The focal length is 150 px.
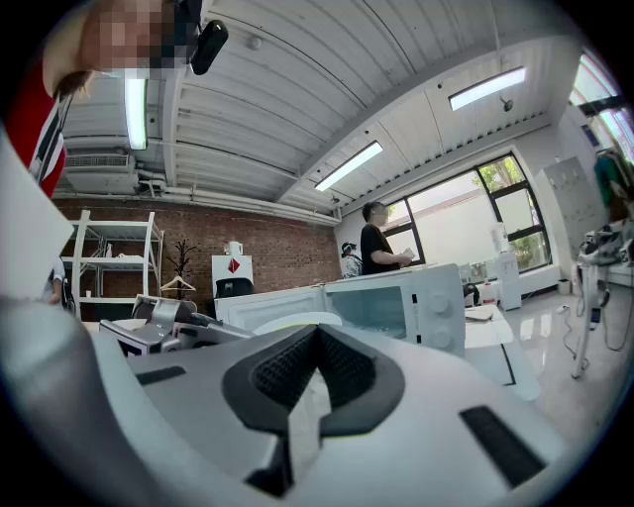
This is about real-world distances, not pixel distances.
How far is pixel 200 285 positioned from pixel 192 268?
268 millimetres

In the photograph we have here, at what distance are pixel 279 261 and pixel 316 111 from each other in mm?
2364

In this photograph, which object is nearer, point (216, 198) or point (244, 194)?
point (216, 198)

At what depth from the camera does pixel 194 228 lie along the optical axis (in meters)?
1.897

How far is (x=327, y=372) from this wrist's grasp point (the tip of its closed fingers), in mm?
41

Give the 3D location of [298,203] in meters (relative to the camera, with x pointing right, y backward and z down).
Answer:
(-0.408, -3.107, -1.000)

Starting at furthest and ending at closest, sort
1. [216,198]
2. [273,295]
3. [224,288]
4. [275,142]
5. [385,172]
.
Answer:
[385,172] → [216,198] → [275,142] → [224,288] → [273,295]

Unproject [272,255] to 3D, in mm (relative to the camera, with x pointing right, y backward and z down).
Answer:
(-821, -2670, 109)

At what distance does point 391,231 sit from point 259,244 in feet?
8.811

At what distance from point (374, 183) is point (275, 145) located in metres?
2.031

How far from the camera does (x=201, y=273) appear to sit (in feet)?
6.004

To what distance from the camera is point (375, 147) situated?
4.816 ft

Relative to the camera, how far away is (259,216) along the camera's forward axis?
105.15 inches

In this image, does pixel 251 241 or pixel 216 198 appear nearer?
pixel 216 198

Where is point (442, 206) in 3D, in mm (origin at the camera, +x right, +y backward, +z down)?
(2324, -2255, -815)

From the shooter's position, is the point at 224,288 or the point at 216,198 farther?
the point at 216,198

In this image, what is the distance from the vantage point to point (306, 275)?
118.81 inches

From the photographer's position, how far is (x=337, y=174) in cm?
189.8

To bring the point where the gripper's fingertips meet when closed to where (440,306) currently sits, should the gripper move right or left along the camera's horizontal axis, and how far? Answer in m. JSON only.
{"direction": "right", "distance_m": 0.231}

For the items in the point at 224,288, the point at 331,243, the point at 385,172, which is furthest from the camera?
the point at 331,243

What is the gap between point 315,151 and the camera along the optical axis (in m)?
1.845

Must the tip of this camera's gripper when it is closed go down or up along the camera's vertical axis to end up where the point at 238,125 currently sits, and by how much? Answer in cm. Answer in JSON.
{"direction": "up", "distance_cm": 142.6}

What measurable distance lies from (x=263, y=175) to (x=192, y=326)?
2465 millimetres

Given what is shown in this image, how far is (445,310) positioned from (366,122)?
186.2cm

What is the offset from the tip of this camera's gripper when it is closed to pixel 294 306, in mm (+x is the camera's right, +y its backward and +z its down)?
(-61, -318, 115)

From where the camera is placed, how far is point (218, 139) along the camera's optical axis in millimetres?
1322

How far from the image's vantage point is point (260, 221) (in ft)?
8.739
